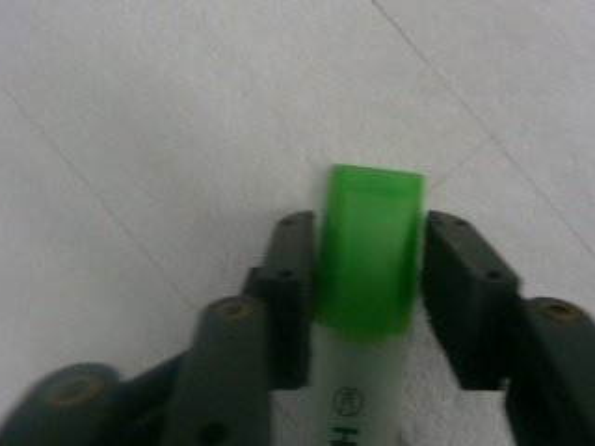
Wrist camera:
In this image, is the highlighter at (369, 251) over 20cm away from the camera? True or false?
False.
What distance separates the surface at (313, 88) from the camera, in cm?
11.0
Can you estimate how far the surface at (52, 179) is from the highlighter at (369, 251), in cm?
9.0
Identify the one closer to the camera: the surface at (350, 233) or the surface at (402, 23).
surface at (350, 233)
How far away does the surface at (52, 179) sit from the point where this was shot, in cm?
11.7
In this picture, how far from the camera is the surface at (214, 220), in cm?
11.4
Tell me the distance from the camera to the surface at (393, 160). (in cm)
10.9
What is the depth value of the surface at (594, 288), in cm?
10.5
